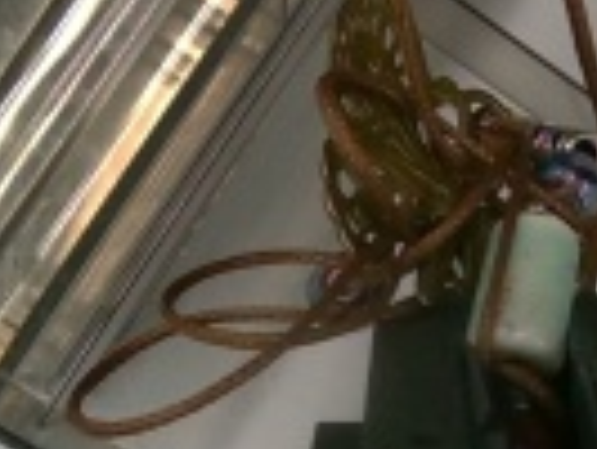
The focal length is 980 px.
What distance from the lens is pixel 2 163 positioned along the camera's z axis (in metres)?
0.110

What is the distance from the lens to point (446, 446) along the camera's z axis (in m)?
0.079

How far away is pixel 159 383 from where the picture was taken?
0.662 ft

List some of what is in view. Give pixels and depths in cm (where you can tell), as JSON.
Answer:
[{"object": "tangled brown cord necklace", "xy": [428, 154]}, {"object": "pale green bead", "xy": [531, 280], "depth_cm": 9.7}]

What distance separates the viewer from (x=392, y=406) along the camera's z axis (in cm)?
8.6

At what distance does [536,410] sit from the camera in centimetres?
9.3

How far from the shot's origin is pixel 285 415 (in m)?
0.204

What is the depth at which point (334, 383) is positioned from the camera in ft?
0.673

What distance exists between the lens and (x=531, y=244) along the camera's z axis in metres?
0.098
